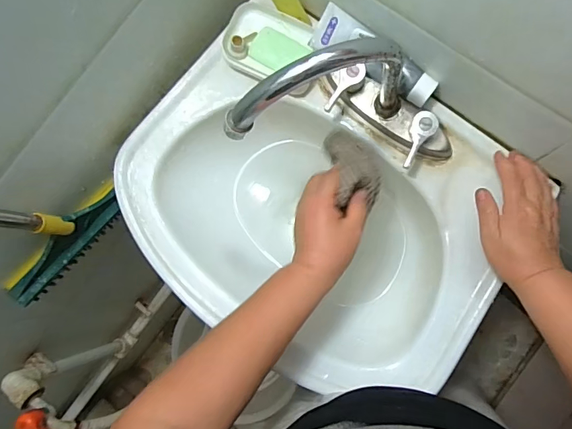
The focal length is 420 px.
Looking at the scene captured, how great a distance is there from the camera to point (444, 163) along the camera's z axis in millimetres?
503

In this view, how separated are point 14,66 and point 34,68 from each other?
21mm

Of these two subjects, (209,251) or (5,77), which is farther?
(209,251)

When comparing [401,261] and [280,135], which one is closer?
[401,261]

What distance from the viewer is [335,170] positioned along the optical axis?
0.437m

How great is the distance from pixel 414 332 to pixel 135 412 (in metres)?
0.333

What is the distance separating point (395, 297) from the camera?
55.2cm

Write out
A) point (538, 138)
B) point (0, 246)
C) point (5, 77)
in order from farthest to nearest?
point (0, 246)
point (538, 138)
point (5, 77)

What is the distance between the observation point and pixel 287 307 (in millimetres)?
383

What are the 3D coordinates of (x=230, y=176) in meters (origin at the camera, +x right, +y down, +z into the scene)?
(-0.078, -0.054, 0.608)

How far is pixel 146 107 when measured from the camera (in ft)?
1.866

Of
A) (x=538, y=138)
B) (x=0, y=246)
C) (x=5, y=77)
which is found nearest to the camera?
(x=5, y=77)

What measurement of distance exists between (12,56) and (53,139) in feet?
0.296

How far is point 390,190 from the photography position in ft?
1.912

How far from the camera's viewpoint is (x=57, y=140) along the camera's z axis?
0.483 m

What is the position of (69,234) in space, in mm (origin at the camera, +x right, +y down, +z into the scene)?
(-272, 26, 548)

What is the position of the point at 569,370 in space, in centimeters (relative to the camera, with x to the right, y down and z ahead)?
(24.6, 13.5, 35.3)

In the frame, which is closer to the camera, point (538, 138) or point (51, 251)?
point (538, 138)

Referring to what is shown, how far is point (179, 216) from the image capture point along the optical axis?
57.6 cm

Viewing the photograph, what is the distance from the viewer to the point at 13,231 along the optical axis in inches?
21.44

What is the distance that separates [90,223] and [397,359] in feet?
1.409

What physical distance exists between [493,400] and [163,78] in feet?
3.651

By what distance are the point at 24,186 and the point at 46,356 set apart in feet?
1.325
